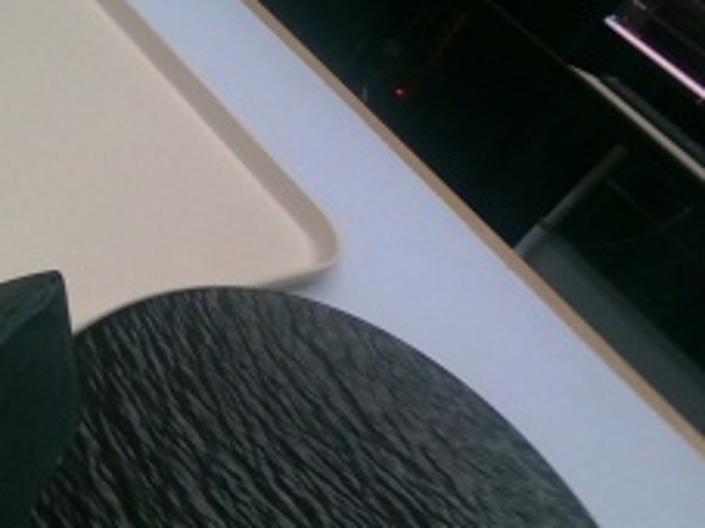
Q: Guess how far point (312, 504) is from the lens. No need to be exact. Reply in plain English.
A: I'd say 7 in.
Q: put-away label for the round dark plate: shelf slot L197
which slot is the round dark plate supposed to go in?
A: slot L197
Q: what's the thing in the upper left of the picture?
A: it's a cream-coloured tray with a raised rim and a rounded corner.
Q: Please verify whether the lens is less than 100 in from point (492, 26).
A: yes
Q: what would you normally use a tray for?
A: a tray is normally used for carrying or holding things like food and dishes.
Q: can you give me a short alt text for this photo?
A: a tilted close-up of a round dark textured plate and a cream tray on a white tabletop.
